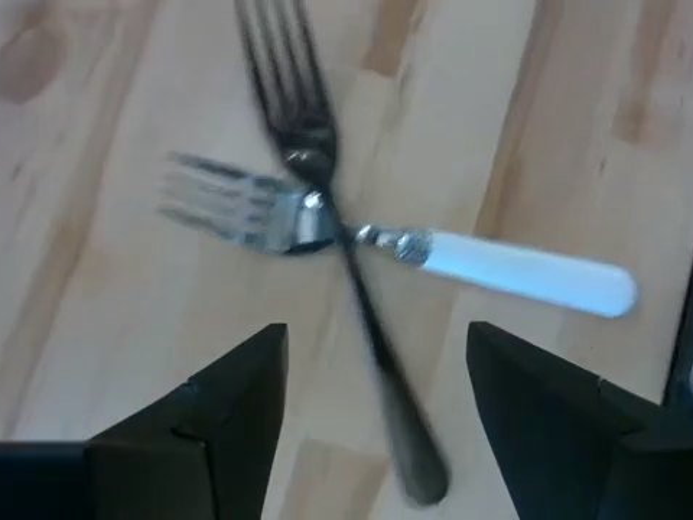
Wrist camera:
Query: Which side of the dark-handled fork near 358,289, right or left from the camera's view, can a gripper come in from sideways with no risk of bumping the white-handled fork near 508,270?
A: left
B: right
Result: A
Query: Would moving the white-handled fork near 508,270 a bit to the left, as the camera sees it, bring it sideways closer to the dark-handled fork near 358,289?
A: no
B: yes
Result: B
